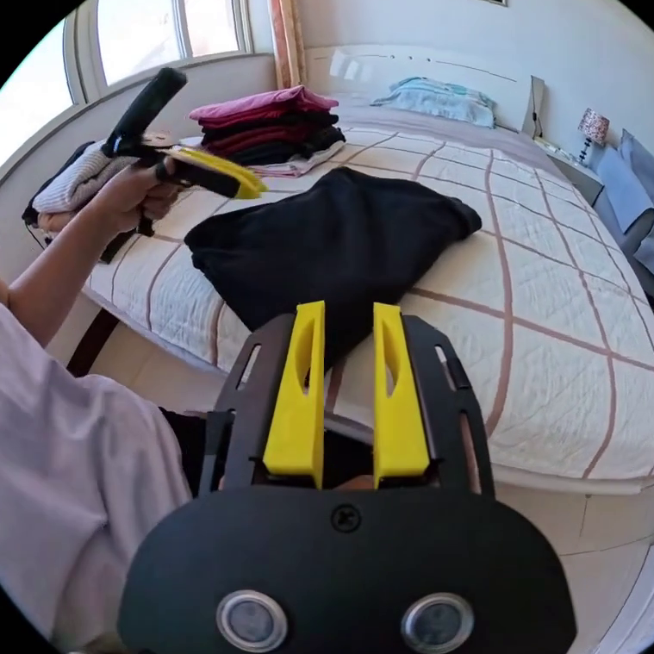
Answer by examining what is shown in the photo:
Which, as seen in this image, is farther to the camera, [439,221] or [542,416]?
[439,221]

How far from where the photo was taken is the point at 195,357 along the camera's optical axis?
1.240 feet

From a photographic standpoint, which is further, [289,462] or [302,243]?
[302,243]

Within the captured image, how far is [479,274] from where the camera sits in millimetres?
309

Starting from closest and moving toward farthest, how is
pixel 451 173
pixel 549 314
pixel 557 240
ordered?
pixel 549 314
pixel 557 240
pixel 451 173

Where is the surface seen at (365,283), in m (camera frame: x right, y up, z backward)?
(0.043, 0.050, -0.266)

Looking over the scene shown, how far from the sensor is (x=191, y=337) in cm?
36.2

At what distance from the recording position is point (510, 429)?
211mm

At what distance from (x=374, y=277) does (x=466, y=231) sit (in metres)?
0.207

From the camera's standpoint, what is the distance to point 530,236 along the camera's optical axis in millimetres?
362

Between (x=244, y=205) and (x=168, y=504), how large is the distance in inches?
20.75

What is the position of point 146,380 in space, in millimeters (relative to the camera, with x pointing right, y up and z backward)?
(-892, -245, -983)

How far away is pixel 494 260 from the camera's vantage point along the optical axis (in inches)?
12.77

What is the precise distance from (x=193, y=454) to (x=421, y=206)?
1.555ft

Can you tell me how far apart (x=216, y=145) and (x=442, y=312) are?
2.316ft

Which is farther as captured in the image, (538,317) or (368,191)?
(368,191)

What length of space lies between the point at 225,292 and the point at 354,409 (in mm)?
227

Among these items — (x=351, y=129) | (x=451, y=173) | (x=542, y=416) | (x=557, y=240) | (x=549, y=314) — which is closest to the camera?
(x=542, y=416)

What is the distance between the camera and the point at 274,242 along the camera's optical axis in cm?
32.3

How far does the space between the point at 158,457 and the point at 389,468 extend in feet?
0.967

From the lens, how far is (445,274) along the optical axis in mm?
313

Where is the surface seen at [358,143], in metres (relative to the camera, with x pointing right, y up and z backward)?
(0.093, 0.629, -0.687)

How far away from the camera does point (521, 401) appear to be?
0.696ft
